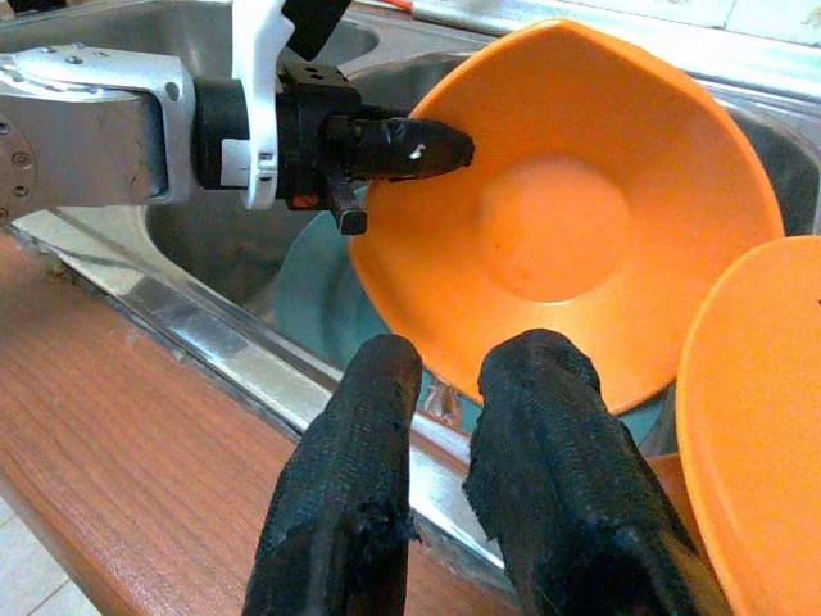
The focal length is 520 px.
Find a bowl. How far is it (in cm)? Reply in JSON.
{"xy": [565, 218], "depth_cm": 29.1}
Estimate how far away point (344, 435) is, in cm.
6.8
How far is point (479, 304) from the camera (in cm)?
31.3
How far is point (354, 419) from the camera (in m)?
0.071
